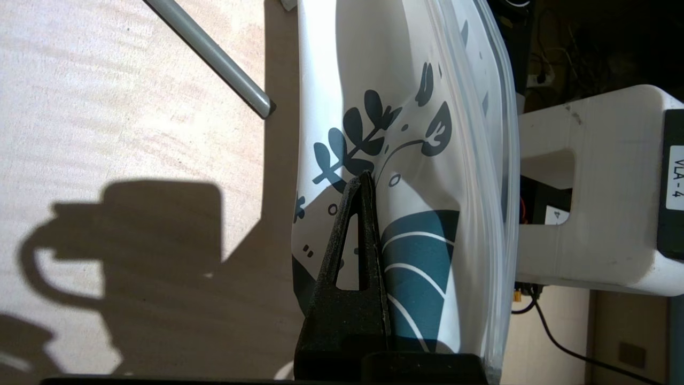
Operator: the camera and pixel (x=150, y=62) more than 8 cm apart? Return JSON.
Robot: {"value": true}
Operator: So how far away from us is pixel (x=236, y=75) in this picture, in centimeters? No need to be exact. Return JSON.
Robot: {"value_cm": 17}
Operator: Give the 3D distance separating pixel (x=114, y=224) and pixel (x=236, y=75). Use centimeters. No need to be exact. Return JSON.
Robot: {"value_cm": 9}
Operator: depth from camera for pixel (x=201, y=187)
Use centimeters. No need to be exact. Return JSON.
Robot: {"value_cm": 17}
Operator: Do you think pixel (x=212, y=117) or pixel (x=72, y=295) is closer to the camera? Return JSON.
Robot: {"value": "pixel (x=72, y=295)"}
